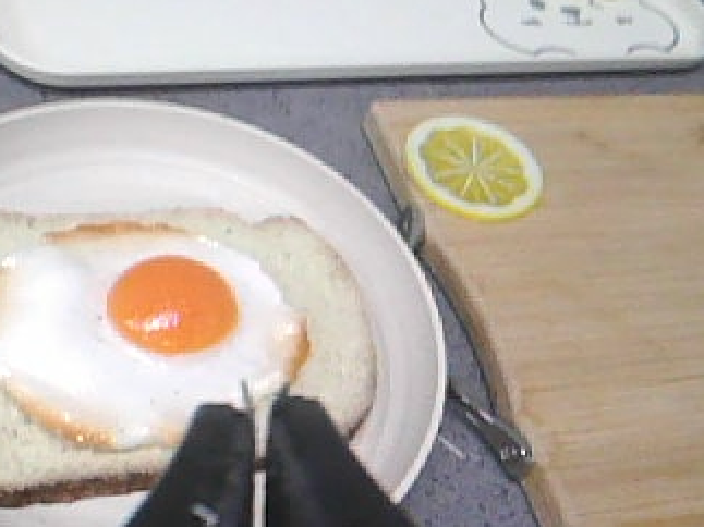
**Can you tell how far the spot at (537,319) is from the camera, in millimeters?**
400

**Looking at this photo, would you say the spot at (310,168) is nearer to the camera than the spot at (171,382)? True or false?**
false

**Report the depth value at the spot at (99,447). Use millimeters.**
311

**which is nearer, the spot at (683,184) or the spot at (644,384)**
spot at (644,384)

**For this image, determine the depth of the spot at (519,46). Use millimeters.**
537

**what is distance between the spot at (683,184) and the spot at (644,384)
Use millimeters.**
120

